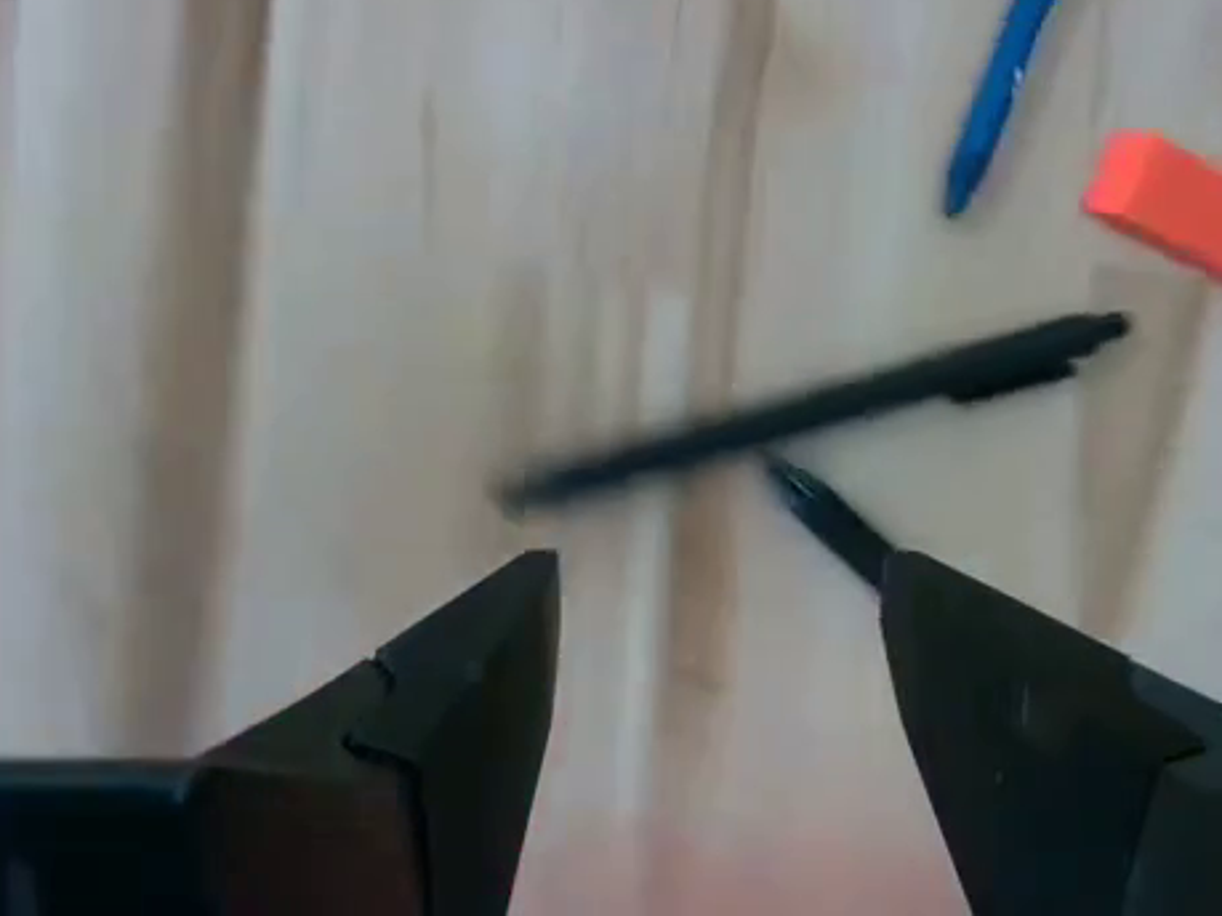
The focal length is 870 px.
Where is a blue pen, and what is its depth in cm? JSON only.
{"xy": [991, 91], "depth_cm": 18.9}
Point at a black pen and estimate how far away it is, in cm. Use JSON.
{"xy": [1015, 360], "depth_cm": 19.3}
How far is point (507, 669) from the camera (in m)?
0.078
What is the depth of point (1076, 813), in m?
0.068
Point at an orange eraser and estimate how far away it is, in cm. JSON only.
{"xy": [1164, 195], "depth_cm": 19.5}
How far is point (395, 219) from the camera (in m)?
0.173
